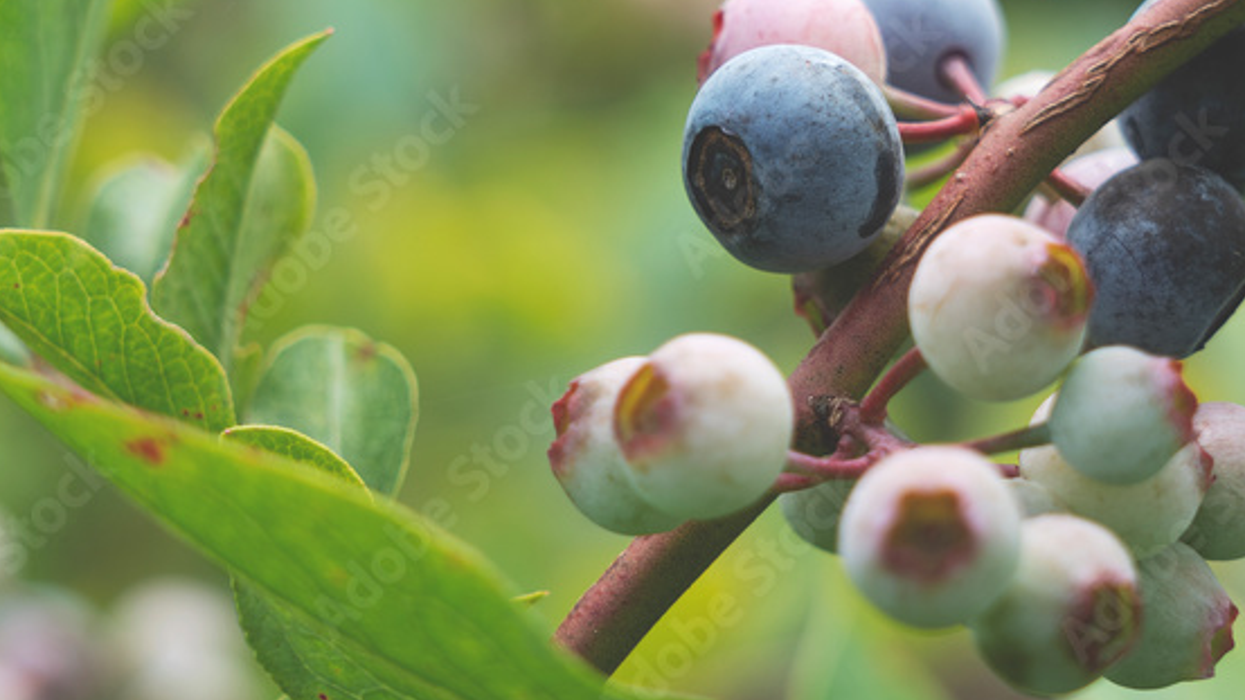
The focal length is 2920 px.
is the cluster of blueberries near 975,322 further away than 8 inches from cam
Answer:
no
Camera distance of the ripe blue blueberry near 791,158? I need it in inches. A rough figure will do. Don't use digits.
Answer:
seven inches
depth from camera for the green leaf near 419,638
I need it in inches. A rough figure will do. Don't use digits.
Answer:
six inches
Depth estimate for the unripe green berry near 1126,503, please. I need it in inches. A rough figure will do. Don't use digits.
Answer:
seven inches
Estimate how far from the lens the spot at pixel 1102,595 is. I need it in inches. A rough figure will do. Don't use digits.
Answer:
seven inches
